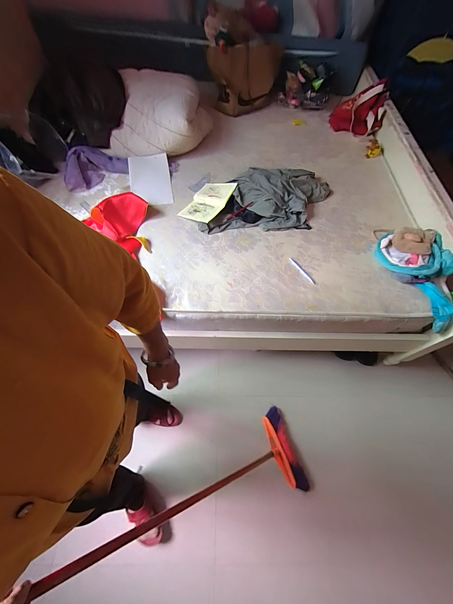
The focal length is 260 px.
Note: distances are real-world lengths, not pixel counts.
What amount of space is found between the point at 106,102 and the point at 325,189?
3.269 ft

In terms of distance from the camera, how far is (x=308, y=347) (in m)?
1.07

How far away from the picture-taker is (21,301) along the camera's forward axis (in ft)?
0.65

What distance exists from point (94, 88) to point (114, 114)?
0.10 meters

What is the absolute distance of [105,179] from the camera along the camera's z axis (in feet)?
3.67

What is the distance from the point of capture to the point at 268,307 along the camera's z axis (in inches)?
35.61

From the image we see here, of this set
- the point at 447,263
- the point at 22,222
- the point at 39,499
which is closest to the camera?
the point at 22,222

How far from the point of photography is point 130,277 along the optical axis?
368mm

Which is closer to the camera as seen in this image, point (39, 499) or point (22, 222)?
point (22, 222)

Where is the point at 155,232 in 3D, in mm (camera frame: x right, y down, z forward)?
(-284, -280, 1023)

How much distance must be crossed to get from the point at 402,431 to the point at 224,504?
33.38 inches

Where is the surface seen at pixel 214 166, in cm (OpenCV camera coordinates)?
(-5.5, -62.9, 118.5)

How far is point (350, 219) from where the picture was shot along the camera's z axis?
1.11 metres

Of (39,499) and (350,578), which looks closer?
(39,499)

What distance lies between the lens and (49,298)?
217mm

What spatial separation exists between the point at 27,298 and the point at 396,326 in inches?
42.81

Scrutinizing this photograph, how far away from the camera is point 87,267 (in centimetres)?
26.8

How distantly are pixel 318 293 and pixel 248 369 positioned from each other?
0.57 metres

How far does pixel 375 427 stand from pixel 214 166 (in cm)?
141.2

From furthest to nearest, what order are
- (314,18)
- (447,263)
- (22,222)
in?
1. (314,18)
2. (447,263)
3. (22,222)

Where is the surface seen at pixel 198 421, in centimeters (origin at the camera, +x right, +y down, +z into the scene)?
(-13.0, 55.5, 118.9)

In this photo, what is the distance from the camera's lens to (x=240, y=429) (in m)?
1.15

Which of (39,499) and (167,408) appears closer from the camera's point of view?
(39,499)
